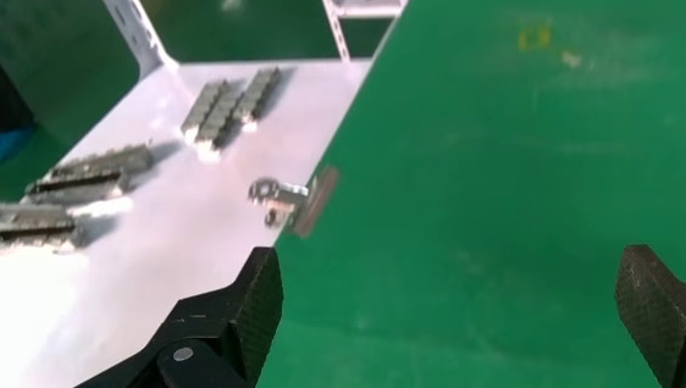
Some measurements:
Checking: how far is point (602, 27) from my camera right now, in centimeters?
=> ~51.9 cm
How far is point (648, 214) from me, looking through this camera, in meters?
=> ~0.343 m
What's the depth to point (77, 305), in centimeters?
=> ~60.2 cm
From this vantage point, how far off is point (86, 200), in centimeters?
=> ~73.6 cm
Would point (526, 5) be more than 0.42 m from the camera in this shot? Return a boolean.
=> true
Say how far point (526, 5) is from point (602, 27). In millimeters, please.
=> ~96 mm
